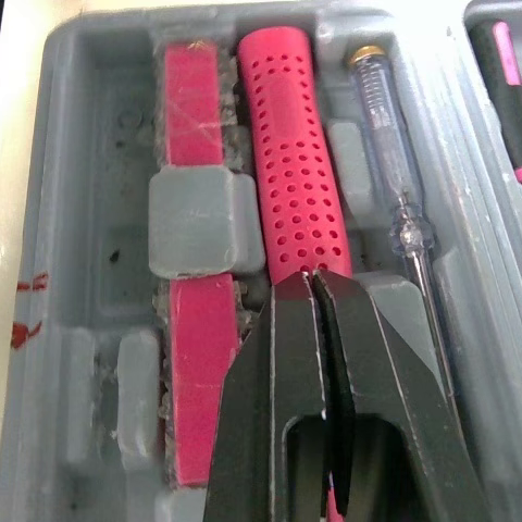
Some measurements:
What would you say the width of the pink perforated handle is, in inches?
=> 0.8
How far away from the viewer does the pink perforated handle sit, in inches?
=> 4.4
